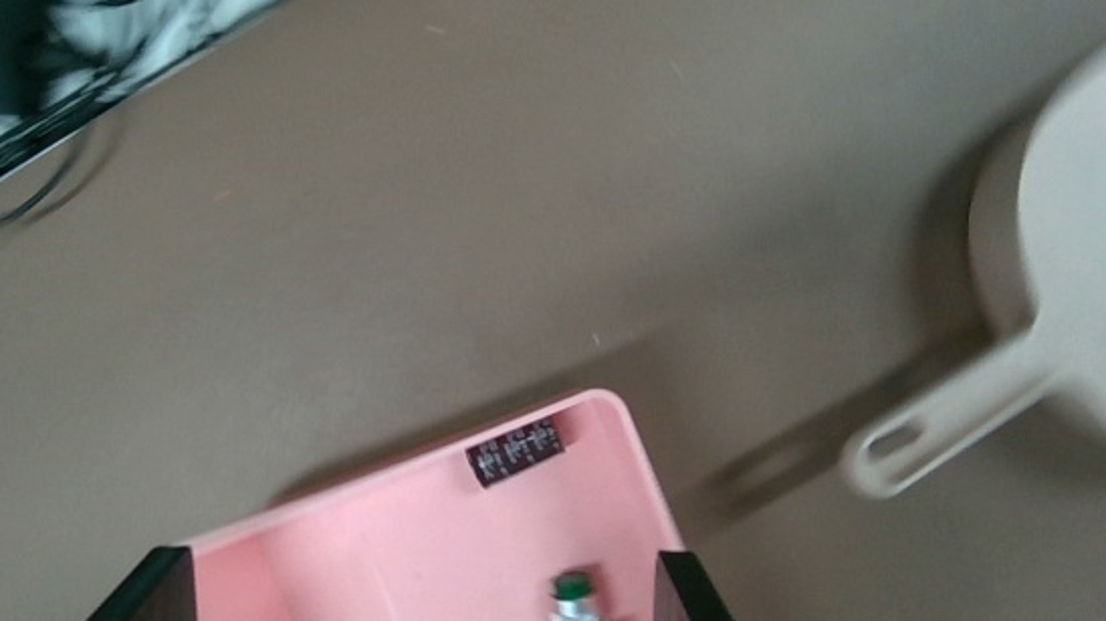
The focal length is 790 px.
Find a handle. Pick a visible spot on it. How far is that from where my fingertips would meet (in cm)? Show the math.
Where the fingertips would meet: pixel (425, 596), depth ≈ 16.4 cm
Handle: pixel (996, 388), depth ≈ 40.6 cm
Ahead = object depth - fingertip depth = 40.6 - 16.4 = 24.2 cm
Right of the fingertips ≈ 28.3 cm
Down from the fingertips ≈ -1.7 cm
Distance = √(ahead² + right² + down²) = √(24.2² + 28.3² + (-1.7)²) = 37.3 cm
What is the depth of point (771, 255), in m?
0.460
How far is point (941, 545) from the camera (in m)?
0.451
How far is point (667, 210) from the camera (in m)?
0.465
